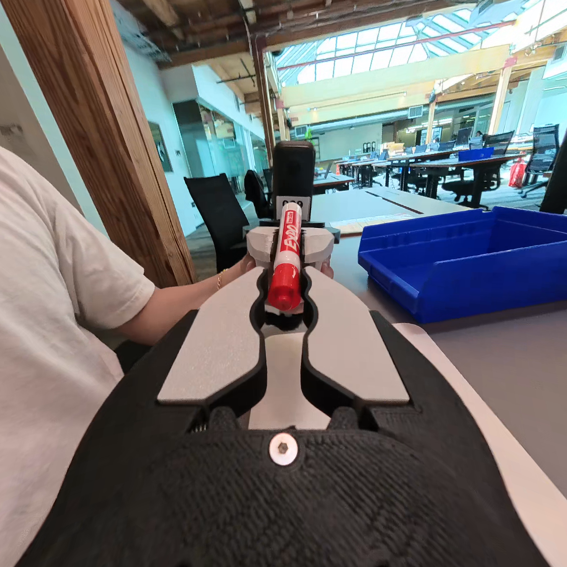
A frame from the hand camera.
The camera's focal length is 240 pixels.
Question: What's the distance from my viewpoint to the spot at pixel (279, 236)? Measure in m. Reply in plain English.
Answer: The camera sees the spot at pixel (279, 236) at a depth of 0.171 meters.

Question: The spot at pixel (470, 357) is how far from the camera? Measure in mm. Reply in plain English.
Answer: The camera sees the spot at pixel (470, 357) at a depth of 282 millimeters.

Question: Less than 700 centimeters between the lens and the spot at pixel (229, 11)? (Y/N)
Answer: Y.

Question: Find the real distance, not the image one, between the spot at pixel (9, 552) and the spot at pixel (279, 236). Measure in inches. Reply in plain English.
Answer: The distance separating the spot at pixel (9, 552) and the spot at pixel (279, 236) is roughly 12.8 inches.

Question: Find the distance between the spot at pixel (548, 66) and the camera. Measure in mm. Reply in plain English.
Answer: The spot at pixel (548, 66) has a depth from the camera of 4716 millimeters.

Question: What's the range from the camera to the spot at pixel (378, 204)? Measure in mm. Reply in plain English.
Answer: In camera coordinates, the spot at pixel (378, 204) has a depth of 1170 millimeters.

